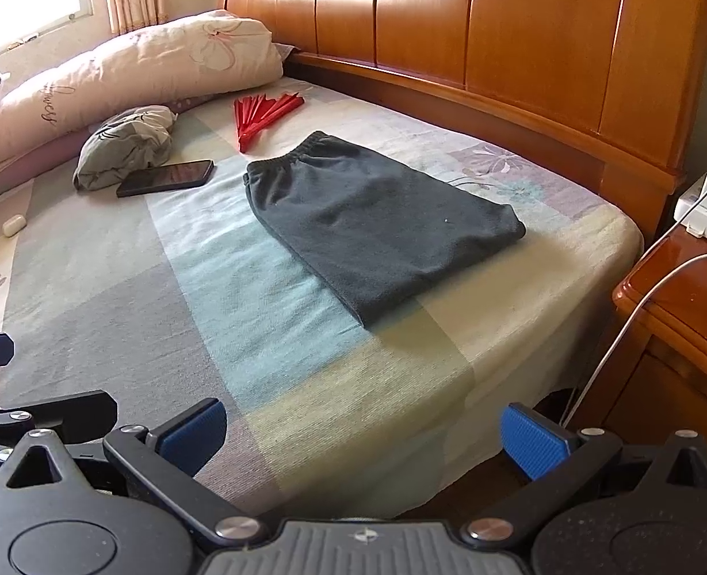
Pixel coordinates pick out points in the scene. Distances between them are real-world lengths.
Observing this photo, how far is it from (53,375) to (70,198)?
44.8 cm

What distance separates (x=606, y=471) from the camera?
7.1 cm

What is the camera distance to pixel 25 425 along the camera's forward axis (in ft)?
0.33

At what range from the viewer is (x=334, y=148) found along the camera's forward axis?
1.803 feet

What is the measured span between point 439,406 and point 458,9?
0.62 metres

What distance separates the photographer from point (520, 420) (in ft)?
0.36

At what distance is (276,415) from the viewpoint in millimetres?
298

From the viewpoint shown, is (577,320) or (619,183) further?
(619,183)

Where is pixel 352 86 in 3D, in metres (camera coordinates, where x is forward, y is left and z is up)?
(0.884, 0.004, 0.449)

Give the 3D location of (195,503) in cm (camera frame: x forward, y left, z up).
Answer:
(6.1, 2.6, -3.5)

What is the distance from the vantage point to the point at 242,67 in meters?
0.90

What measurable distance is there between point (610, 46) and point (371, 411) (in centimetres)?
50.6

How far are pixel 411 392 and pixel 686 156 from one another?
0.45 metres

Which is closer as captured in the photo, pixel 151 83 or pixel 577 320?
pixel 577 320

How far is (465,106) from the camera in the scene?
2.105 feet

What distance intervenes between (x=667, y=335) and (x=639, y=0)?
0.39m

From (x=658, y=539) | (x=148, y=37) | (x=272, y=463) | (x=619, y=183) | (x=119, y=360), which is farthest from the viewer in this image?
(x=148, y=37)

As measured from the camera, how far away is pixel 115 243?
1.642 ft

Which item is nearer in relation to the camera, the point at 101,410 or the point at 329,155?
the point at 101,410

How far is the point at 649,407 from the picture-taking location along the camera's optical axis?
35.8cm

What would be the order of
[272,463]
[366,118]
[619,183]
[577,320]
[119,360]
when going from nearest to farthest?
[272,463], [119,360], [577,320], [619,183], [366,118]

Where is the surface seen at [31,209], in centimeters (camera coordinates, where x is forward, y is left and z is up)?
(63.9, 61.2, 15.4)

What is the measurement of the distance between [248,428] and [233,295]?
148 mm
